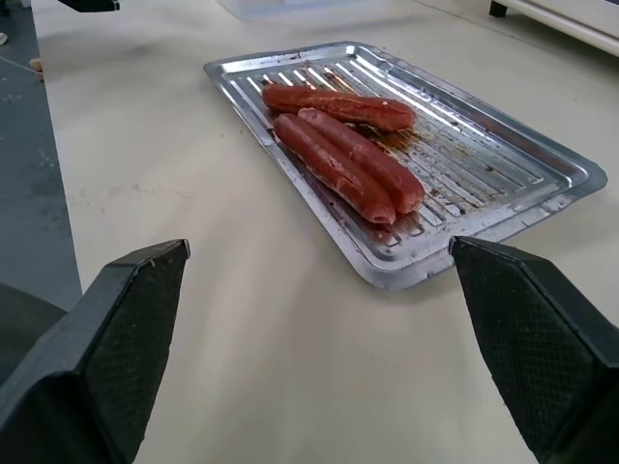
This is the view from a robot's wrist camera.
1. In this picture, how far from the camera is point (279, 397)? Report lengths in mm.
119
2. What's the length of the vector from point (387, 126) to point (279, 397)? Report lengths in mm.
165
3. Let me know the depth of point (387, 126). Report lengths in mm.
223
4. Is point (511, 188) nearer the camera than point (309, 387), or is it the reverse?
point (309, 387)
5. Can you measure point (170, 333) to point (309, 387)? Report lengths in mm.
56
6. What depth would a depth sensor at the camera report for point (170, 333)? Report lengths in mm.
85
